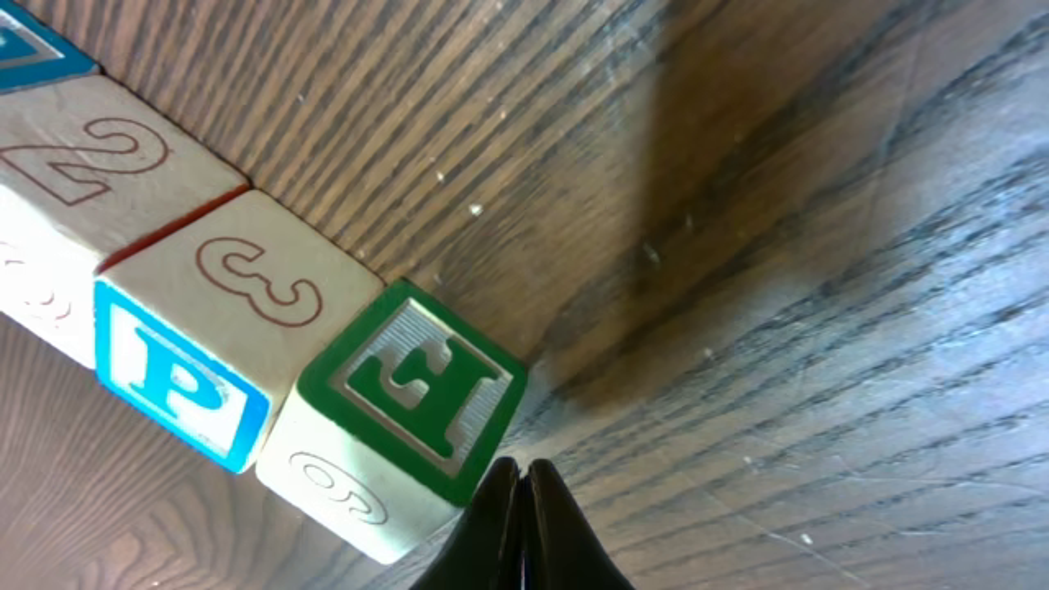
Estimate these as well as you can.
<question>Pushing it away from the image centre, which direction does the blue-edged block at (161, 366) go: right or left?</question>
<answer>left</answer>
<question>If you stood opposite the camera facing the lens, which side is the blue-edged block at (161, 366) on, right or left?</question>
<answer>right</answer>
